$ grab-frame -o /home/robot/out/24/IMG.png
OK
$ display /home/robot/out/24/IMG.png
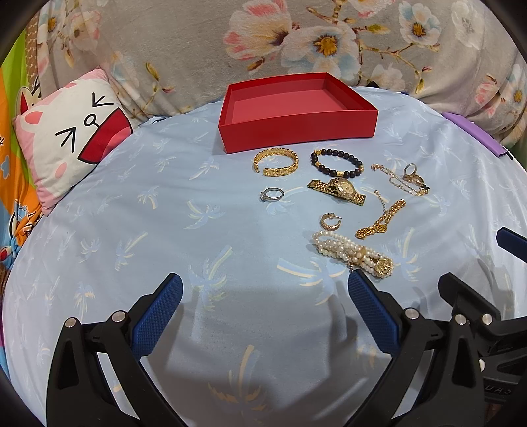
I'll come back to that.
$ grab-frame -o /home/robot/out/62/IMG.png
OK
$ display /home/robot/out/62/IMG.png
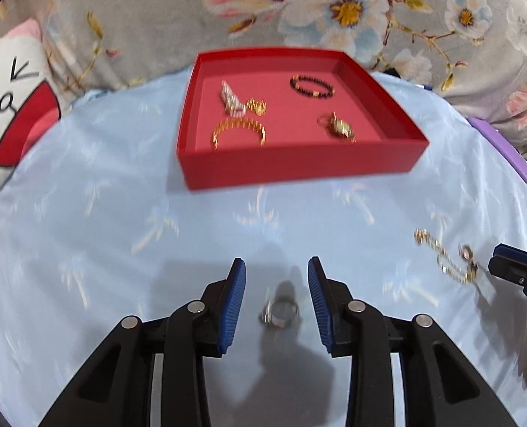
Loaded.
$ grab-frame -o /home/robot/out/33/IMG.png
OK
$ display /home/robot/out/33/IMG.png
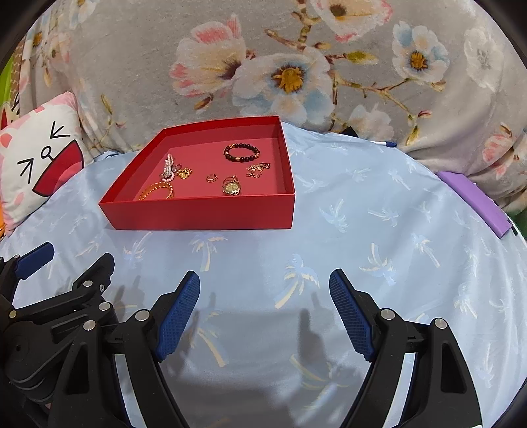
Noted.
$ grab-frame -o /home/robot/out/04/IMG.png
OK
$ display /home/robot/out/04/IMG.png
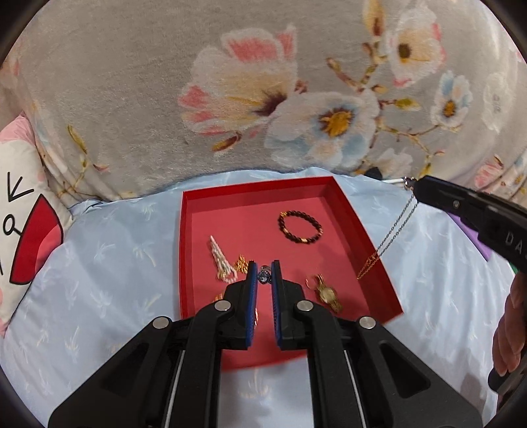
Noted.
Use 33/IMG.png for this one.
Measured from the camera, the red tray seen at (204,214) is 8.1 in away.
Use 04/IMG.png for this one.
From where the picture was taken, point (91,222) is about 11.4 in away.
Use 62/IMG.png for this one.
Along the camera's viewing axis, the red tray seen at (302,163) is 7.3 in out.
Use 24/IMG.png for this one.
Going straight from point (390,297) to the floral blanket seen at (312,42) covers 22.4 in.
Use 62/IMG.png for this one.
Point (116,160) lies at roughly 8.6 in from the camera.
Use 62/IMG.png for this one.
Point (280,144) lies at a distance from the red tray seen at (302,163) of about 1.2 in.
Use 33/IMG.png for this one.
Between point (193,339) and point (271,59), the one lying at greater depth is point (271,59).
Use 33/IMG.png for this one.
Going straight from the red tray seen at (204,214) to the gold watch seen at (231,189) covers 2.5 in.
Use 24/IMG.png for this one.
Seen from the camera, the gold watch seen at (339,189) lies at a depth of 7.3 in.
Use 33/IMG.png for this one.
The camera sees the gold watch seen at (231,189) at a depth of 10.1 in.
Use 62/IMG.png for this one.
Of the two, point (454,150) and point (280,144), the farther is point (454,150).
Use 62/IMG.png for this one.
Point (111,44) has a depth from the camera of 10.8 in.
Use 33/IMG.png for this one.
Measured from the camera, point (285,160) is 9.9 in away.
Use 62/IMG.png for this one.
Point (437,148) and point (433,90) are 12.4 in apart.
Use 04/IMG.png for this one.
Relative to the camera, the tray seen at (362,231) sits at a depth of 10.1 in.
